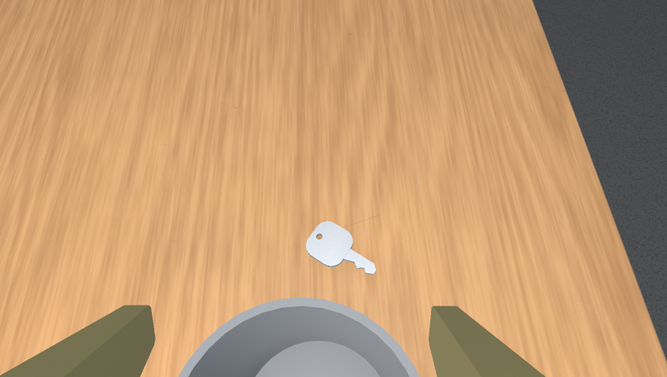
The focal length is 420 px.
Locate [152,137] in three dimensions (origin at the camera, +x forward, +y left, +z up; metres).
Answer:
(0.300, 0.130, 0.036)

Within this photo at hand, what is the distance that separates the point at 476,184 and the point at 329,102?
12.0 centimetres

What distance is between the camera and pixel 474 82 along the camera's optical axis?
31.4 centimetres

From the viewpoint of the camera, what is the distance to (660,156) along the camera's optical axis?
1.09m

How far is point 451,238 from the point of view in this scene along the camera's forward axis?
0.26 m

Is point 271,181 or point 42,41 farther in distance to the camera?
point 42,41

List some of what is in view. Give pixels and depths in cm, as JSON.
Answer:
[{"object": "key", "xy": [335, 247], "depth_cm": 25.5}]

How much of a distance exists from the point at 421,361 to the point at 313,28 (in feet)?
0.86

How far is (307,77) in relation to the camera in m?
0.32

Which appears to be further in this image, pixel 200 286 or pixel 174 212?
pixel 174 212

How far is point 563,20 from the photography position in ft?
4.34

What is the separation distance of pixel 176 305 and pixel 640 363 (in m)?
0.26

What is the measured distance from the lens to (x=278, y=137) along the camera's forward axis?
297 millimetres

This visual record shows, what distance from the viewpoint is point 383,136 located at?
295 millimetres

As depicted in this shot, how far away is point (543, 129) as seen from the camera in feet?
0.96

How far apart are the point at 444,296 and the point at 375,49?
197 mm

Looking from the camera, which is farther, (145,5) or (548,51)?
(145,5)

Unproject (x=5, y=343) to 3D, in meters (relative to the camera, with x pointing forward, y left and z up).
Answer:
(0.239, 0.188, -0.089)
